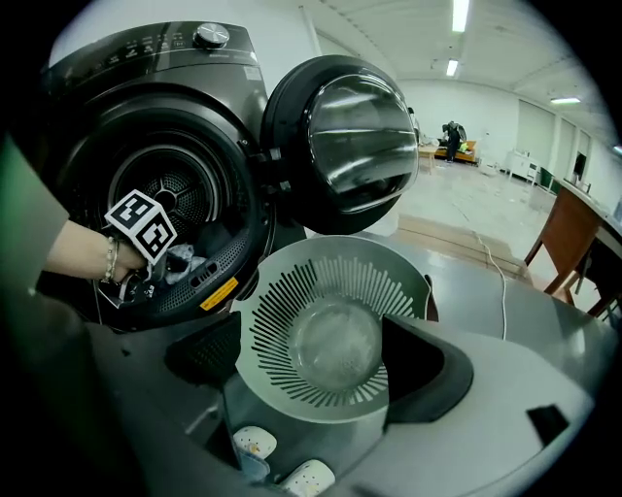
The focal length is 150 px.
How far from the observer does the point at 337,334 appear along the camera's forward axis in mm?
426

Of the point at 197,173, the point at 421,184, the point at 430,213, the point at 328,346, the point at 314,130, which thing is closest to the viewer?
the point at 314,130

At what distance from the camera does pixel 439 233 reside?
813 mm

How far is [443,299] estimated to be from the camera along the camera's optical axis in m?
0.399

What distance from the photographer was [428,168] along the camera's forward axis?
8.125 ft

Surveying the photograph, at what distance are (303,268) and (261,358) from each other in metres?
0.236

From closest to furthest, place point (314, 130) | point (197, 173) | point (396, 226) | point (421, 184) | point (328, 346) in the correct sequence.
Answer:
point (314, 130) → point (328, 346) → point (197, 173) → point (396, 226) → point (421, 184)

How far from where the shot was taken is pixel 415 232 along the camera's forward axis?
863 mm

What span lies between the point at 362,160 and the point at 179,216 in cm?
73.1

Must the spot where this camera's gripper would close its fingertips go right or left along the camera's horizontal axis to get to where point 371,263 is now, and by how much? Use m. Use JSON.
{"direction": "right", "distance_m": 0.147}

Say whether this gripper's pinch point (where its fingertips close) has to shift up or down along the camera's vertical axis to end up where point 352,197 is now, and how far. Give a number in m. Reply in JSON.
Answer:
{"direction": "up", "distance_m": 0.157}

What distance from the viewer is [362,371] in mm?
327

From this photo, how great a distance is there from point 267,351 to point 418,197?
7.163 ft

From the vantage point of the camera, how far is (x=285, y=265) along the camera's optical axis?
0.363 metres

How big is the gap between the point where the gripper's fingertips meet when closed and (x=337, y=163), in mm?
264

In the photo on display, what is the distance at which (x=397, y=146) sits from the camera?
286 millimetres

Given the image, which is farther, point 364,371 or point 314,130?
point 364,371

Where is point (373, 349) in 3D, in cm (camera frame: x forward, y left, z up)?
(36.1, -18.4, -31.0)

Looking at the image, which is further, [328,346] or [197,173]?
[197,173]

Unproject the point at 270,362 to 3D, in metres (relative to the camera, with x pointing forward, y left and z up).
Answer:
(0.256, 0.087, -0.249)

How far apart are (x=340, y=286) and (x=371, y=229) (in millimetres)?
506

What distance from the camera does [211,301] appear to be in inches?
11.06

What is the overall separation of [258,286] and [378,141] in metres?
0.431

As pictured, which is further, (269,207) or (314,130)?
(269,207)

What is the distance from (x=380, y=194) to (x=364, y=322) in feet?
1.286

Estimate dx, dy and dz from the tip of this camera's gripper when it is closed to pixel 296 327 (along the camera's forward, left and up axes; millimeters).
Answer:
(342, 42, -220)

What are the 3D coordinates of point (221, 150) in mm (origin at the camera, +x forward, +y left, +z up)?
(224, 173, 182)
